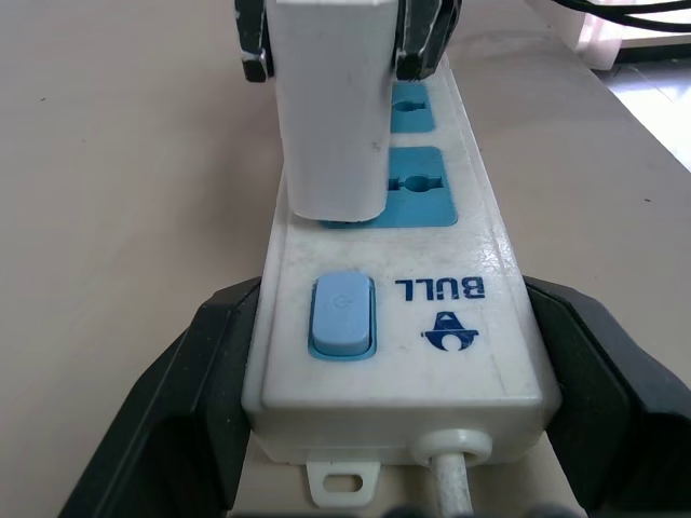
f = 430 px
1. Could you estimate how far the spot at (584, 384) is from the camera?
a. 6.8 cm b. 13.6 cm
a.
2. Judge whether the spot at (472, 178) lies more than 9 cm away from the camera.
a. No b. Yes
b.
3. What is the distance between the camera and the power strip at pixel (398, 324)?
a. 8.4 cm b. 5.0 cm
a.
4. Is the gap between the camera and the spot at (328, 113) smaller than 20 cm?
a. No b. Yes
b.
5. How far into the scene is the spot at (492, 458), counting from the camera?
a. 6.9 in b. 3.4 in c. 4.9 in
b.
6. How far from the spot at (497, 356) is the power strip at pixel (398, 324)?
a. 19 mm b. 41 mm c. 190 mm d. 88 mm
a.
